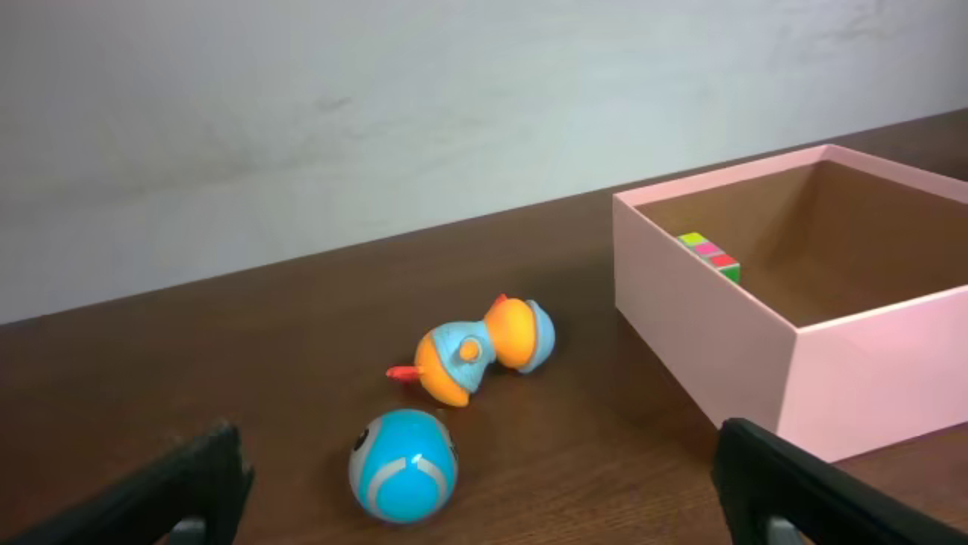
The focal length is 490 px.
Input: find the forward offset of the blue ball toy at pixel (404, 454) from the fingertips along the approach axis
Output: 11.3 cm.
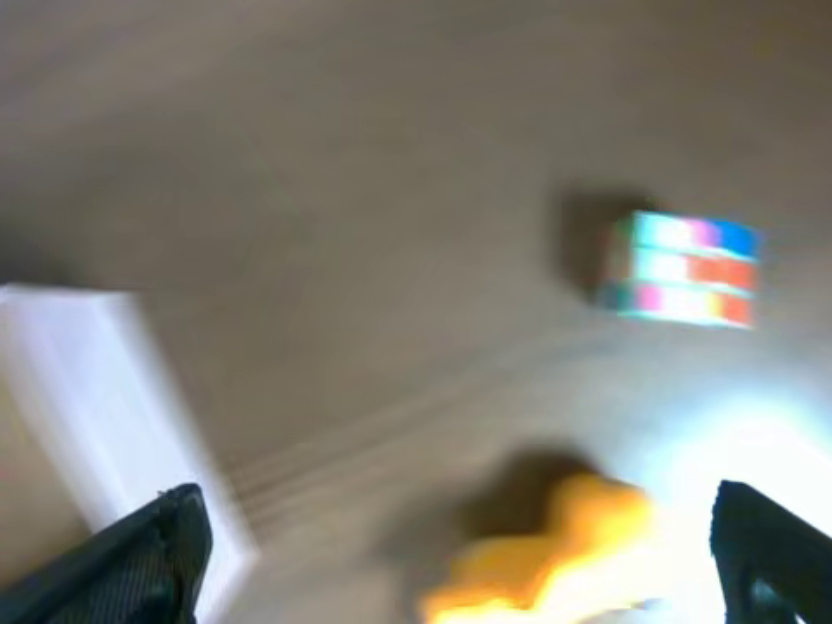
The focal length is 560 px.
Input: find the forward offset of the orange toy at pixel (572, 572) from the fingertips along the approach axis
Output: 14.1 cm.
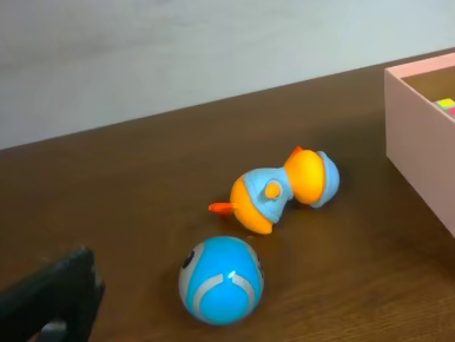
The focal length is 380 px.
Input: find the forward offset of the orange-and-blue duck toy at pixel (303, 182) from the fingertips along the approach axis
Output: 22.0 cm.
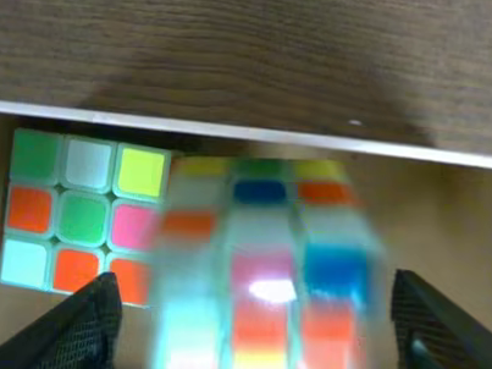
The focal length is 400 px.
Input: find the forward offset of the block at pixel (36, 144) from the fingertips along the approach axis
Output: 5.4 cm.
